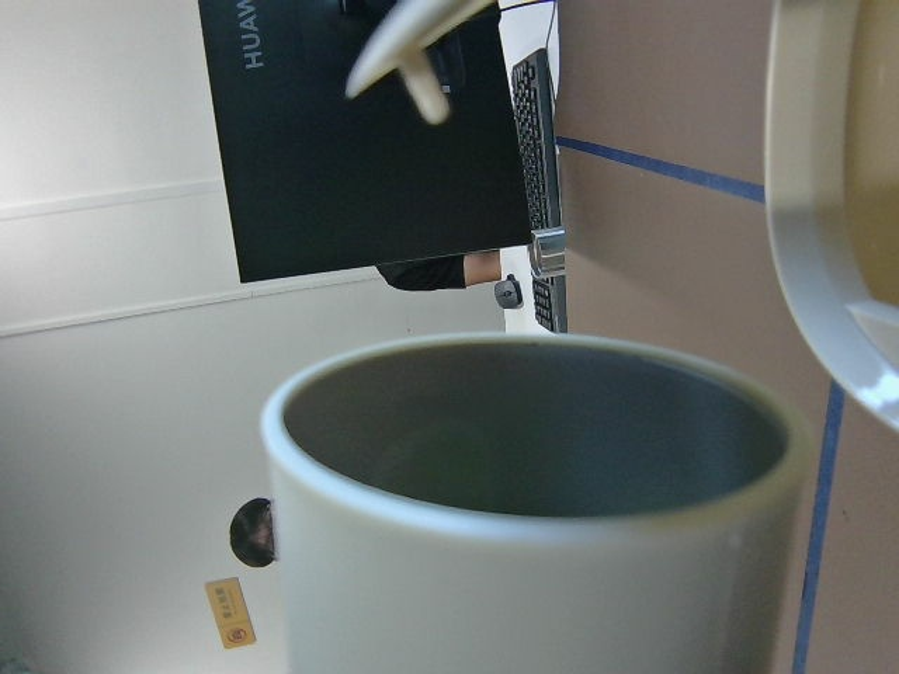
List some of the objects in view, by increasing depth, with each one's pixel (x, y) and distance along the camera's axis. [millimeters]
- white cup: [469, 503]; 121 mm
- black Huawei monitor: [318, 179]; 681 mm

